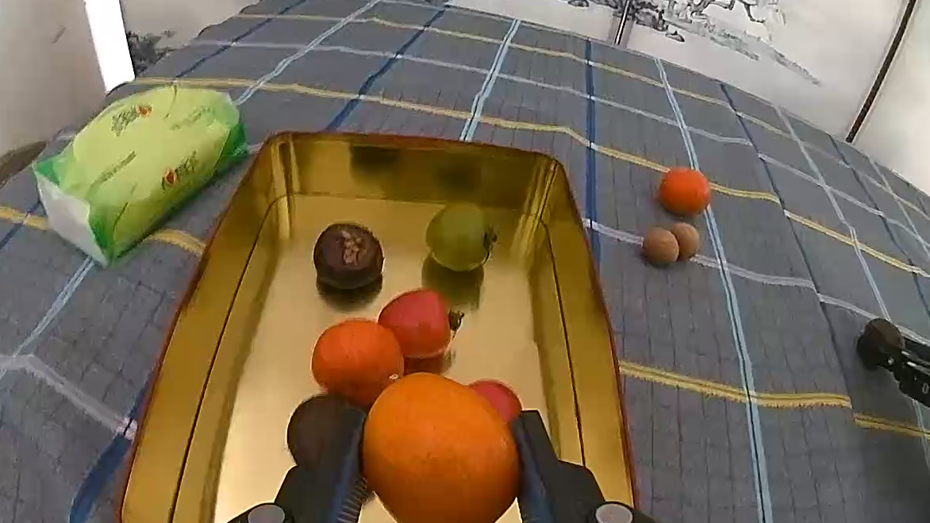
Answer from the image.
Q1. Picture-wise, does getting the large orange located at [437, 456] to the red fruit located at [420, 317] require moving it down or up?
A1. up

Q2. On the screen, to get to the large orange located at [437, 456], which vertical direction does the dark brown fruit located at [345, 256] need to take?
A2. down

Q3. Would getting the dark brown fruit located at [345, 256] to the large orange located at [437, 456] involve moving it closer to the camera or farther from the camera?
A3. closer

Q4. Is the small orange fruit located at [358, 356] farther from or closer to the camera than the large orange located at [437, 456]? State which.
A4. farther

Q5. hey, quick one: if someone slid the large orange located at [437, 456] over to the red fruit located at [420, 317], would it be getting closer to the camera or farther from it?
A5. farther

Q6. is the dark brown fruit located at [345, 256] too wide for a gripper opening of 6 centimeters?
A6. No.

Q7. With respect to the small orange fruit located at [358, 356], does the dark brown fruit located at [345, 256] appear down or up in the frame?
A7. up

